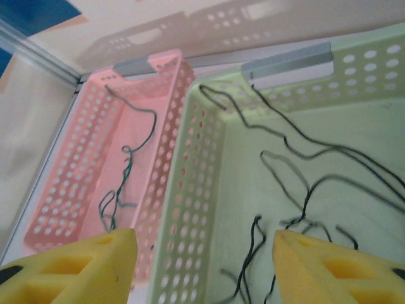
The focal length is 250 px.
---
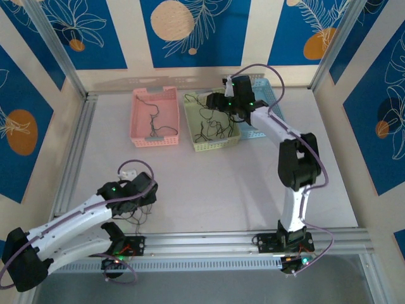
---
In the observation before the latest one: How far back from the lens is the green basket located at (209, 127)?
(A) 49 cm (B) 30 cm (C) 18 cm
(B)
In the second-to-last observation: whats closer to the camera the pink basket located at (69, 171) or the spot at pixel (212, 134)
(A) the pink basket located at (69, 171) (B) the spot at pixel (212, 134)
(B)
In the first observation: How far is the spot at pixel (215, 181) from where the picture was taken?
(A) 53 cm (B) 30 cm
(B)
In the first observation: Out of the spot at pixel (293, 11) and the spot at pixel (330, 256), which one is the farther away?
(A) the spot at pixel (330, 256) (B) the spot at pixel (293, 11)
(B)
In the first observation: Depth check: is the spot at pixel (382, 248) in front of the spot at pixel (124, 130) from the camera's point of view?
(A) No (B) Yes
(B)
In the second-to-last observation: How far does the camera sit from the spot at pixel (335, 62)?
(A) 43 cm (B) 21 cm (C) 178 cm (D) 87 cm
(B)
